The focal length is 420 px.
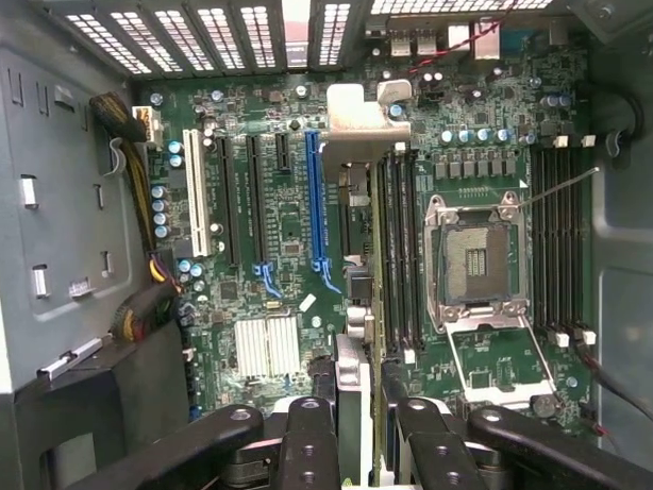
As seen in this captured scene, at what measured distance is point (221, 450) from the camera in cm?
9.0

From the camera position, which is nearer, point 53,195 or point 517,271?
point 53,195

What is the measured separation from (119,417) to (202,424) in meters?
0.119

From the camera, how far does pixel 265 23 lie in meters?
0.216

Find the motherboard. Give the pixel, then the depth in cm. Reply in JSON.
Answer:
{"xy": [267, 253], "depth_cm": 29.8}

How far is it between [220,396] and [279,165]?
0.566ft

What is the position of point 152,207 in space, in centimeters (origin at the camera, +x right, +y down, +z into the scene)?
(-12.0, -2.6, 28.9)

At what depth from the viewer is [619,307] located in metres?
0.292

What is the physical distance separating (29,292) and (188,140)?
142mm

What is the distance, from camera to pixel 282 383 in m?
0.307

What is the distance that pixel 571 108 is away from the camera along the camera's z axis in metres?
0.305

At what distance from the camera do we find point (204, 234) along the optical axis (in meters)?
0.282

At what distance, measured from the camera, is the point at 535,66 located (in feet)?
0.989

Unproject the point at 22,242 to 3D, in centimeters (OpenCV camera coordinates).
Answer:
(-12.4, -0.1, 17.0)

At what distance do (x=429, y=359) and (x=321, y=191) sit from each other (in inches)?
5.83

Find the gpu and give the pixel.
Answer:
(352, 264)

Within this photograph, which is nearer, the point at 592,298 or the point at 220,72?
the point at 220,72

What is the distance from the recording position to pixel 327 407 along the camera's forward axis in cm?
10.8

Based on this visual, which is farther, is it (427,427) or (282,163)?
(282,163)
